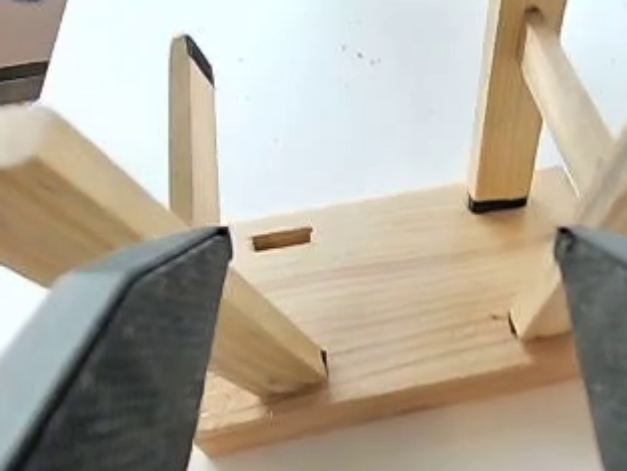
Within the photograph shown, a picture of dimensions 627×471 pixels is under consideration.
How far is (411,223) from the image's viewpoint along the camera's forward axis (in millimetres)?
358

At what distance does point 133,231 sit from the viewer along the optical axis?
0.464 feet

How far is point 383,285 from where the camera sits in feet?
1.097

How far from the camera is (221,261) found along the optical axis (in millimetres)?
106

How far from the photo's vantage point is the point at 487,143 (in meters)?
0.304

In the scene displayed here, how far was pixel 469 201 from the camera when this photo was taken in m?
0.357

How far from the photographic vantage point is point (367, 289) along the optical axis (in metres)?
0.334

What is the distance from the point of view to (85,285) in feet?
0.255

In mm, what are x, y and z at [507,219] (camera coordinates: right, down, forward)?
(114, -9, 346)

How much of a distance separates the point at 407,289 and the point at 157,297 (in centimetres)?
25.8

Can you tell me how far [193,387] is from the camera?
0.095 m

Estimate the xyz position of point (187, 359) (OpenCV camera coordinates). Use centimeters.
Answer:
(-1.7, 1.8, 9.2)

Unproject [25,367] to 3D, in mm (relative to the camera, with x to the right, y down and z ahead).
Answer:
(-28, 13, 67)
